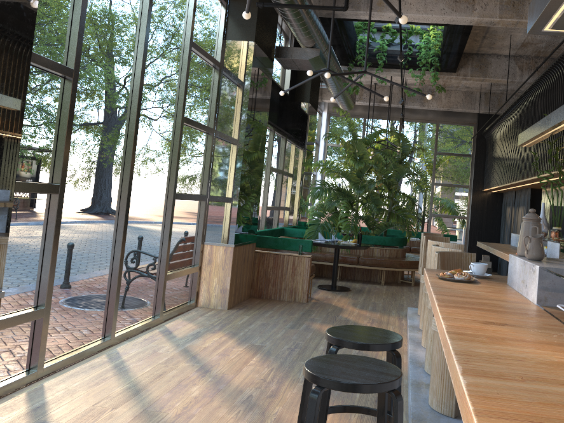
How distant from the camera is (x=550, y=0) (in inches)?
87.3

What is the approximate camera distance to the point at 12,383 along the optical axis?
154 inches

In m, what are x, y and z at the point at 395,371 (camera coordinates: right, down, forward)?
(0.48, 0.67, 2.37)

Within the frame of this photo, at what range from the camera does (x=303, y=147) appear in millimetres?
10835

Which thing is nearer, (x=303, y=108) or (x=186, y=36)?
(x=186, y=36)

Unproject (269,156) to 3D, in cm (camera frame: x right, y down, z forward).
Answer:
(-22, -96, 992)

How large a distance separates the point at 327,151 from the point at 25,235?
38.0 feet

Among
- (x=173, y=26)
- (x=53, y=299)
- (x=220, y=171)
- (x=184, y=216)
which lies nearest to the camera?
(x=53, y=299)

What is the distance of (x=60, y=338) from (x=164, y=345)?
38.8 inches

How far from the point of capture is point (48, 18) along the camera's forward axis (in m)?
3.87

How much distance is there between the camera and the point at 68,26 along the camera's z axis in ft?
13.4

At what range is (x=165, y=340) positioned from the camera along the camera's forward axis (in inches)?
213

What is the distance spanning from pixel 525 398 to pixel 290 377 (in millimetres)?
3648

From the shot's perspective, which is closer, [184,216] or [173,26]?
[173,26]

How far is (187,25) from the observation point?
19.7ft

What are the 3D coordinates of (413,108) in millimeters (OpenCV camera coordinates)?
(3320, -2613, 13912)

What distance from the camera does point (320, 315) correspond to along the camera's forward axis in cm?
702

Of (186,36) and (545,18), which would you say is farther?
(186,36)

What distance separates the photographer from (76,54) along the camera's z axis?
4124 millimetres

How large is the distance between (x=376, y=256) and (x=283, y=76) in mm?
3702

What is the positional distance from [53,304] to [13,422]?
1.04 metres

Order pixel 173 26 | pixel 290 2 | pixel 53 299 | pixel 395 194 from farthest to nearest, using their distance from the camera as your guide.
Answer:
pixel 395 194, pixel 290 2, pixel 173 26, pixel 53 299

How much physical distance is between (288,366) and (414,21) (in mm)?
5001
